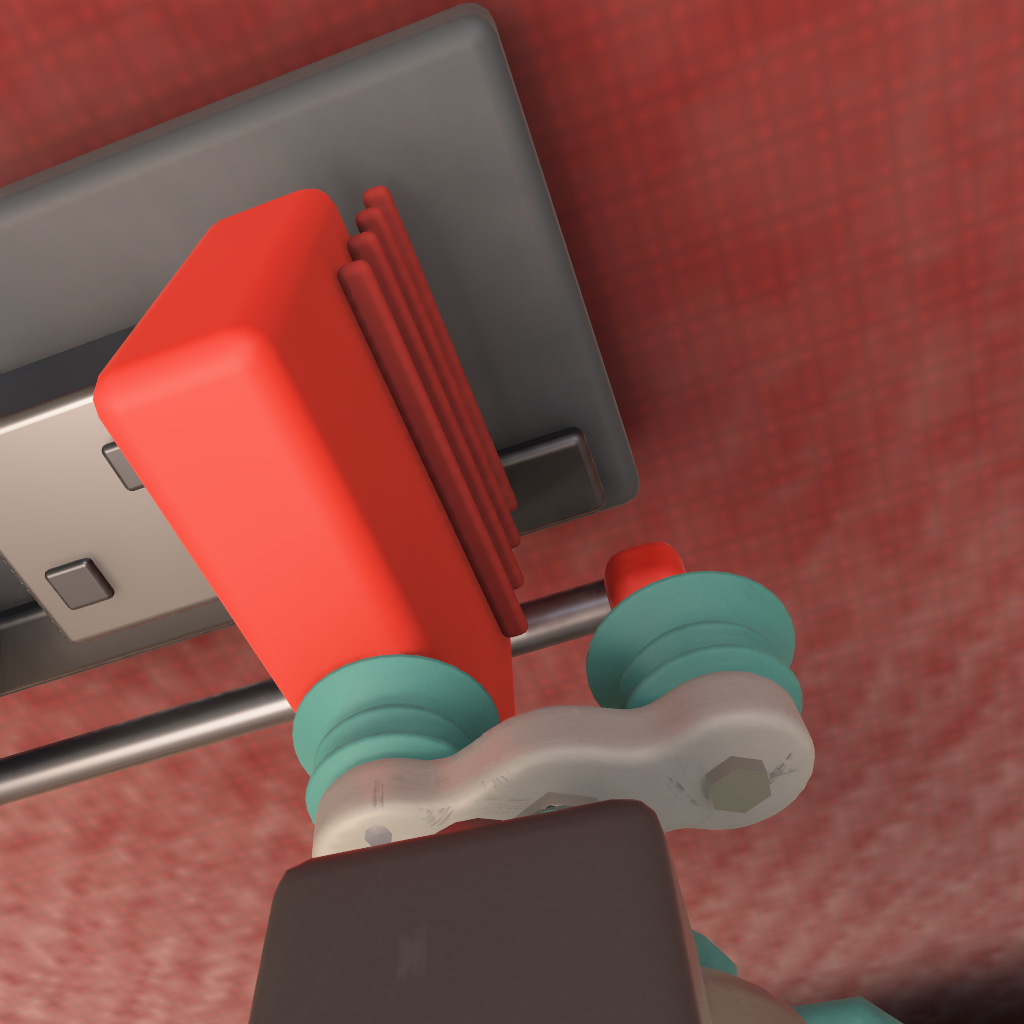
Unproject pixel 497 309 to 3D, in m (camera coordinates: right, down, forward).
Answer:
(-0.004, -0.049, 0.231)

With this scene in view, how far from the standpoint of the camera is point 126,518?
0.214 m

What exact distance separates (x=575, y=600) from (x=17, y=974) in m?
0.366

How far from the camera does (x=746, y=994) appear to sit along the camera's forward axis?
0.088m

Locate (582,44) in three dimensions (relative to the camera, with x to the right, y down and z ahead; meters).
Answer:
(0.017, -0.114, 0.232)

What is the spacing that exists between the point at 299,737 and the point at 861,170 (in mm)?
204

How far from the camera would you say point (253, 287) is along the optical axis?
13.0 cm

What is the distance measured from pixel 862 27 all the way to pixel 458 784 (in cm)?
20.8

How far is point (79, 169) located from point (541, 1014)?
0.212 metres

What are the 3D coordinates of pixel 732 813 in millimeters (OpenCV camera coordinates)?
(30, 42, 131)

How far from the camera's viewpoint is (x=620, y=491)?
261 mm

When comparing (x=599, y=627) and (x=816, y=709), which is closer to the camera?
(x=599, y=627)

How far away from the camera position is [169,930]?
41.7 centimetres

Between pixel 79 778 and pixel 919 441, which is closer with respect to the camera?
pixel 79 778

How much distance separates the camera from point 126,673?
1.100 feet

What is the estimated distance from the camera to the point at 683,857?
40.4 centimetres

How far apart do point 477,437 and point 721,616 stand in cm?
8.9

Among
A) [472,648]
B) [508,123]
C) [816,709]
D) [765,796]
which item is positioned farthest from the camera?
[816,709]

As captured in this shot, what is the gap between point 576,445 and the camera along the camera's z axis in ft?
0.799

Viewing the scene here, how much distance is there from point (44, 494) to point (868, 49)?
0.728 feet

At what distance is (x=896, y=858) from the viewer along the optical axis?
41.1cm

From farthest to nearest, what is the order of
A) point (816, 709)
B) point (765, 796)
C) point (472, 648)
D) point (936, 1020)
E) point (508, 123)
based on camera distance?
point (936, 1020) > point (816, 709) > point (508, 123) > point (472, 648) > point (765, 796)

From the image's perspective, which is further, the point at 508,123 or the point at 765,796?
the point at 508,123
